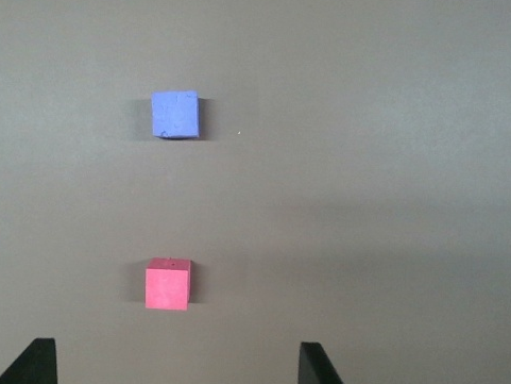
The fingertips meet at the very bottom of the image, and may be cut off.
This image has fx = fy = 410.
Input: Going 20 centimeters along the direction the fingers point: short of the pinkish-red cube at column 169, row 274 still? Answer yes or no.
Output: yes
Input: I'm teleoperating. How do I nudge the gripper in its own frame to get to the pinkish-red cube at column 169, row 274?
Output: 4.0 centimeters left, then 6.7 centimeters down, then 41.6 centimeters forward
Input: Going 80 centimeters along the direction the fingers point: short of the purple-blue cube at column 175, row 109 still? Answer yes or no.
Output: no
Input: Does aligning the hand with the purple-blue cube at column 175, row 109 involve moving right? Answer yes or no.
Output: no
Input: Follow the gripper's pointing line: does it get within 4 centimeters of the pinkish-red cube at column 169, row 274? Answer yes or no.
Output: no
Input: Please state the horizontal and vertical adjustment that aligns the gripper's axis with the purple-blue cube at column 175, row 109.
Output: 2.8 centimeters left, then 16.3 centimeters up
